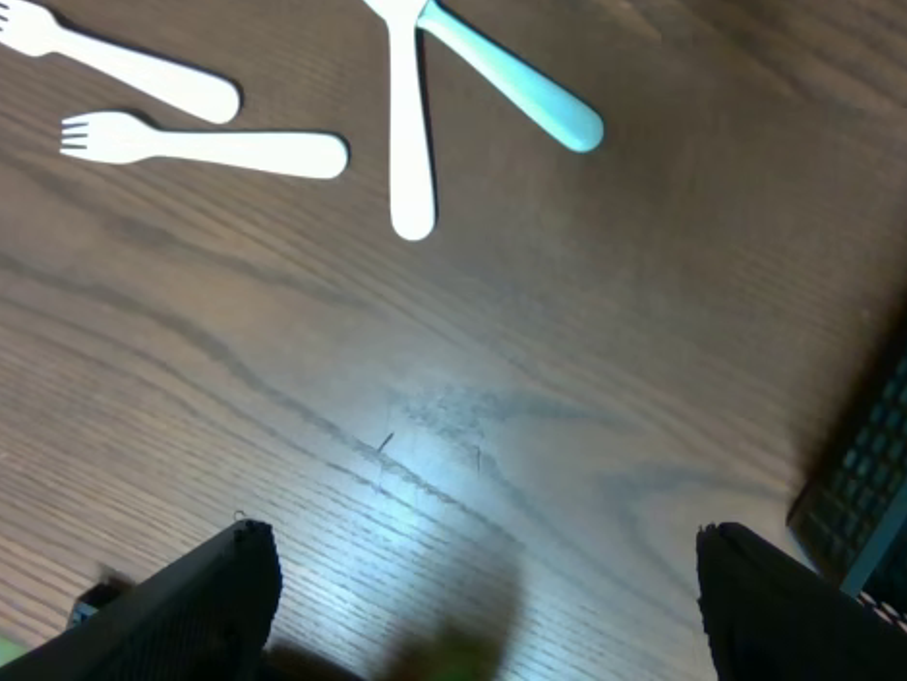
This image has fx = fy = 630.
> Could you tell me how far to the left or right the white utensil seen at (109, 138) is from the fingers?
Left: 20 cm
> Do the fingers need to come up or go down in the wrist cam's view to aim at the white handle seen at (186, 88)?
Up
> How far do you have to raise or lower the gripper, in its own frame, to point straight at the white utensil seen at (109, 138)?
Up: 2 cm
